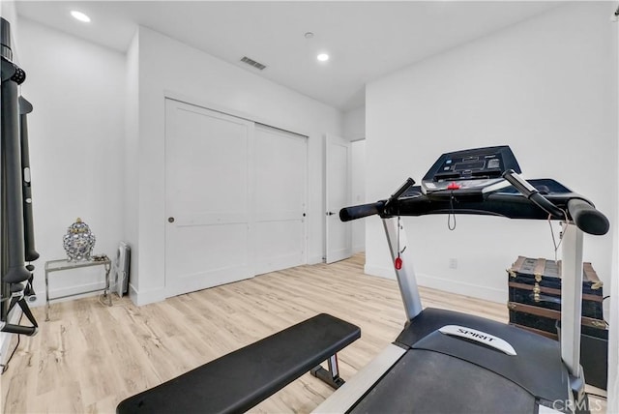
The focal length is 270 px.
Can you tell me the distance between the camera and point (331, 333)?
144 centimetres

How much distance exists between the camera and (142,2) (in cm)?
253

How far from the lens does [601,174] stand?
2.38 meters

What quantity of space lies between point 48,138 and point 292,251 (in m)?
3.38

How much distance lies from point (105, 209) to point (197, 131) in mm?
1463

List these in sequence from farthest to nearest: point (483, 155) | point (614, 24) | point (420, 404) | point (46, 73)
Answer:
point (46, 73) > point (614, 24) > point (483, 155) > point (420, 404)

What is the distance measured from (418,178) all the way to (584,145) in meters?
1.55

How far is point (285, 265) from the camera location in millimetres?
4434

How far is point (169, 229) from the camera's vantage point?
10.2 ft

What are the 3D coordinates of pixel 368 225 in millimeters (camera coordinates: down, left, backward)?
(294, -911, -4141)

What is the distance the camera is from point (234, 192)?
3.69 metres

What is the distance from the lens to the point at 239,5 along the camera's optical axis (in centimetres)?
257

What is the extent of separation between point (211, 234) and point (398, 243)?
2584 millimetres

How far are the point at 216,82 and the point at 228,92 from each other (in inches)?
7.6

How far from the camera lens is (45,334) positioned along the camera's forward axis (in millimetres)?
2211

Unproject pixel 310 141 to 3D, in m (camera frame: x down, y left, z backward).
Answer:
(-1.16, -0.03, -4.73)

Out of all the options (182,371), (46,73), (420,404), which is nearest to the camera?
(420,404)

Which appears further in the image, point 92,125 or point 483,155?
point 92,125

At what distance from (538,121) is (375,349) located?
2747 millimetres

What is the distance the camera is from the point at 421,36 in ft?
9.93

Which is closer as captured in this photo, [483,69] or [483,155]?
[483,155]

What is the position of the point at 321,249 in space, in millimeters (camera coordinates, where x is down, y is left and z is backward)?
(789, -227, -4984)

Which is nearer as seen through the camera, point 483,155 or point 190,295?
point 483,155
